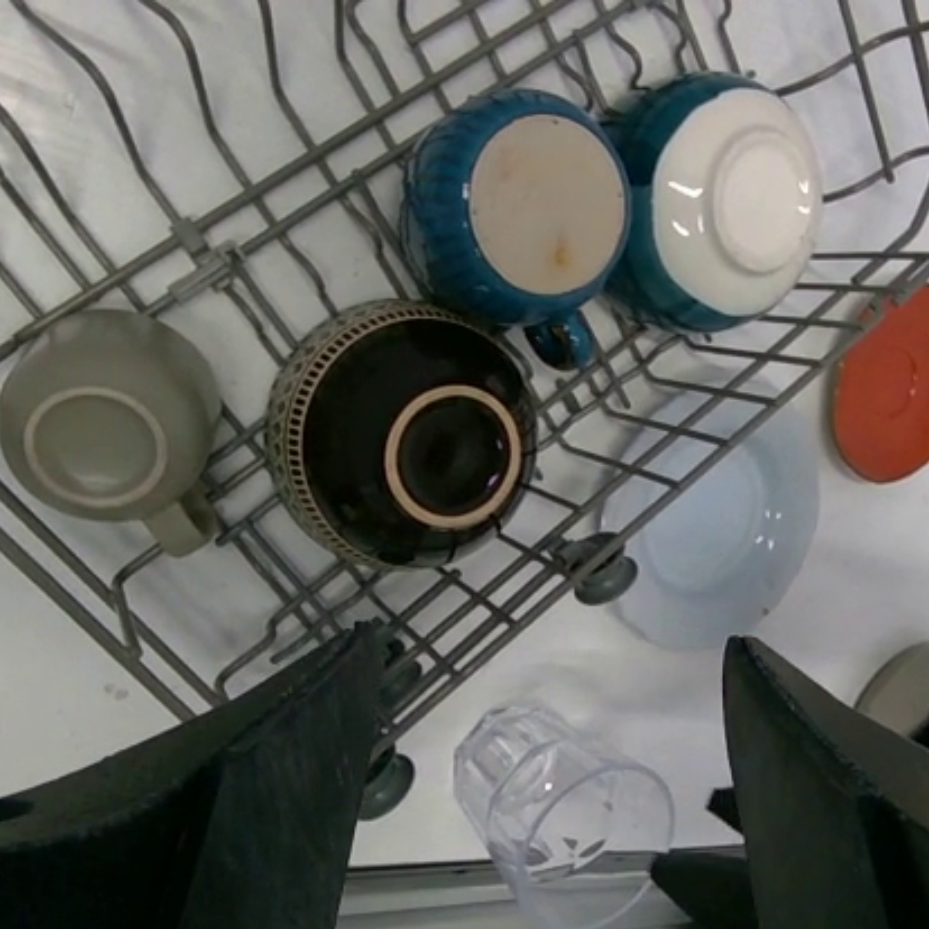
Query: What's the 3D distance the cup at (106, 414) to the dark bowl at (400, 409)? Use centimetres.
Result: 9.2
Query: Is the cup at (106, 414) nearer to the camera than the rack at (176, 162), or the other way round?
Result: cup
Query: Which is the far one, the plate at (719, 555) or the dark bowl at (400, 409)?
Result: plate
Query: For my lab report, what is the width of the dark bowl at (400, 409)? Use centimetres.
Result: 10.2
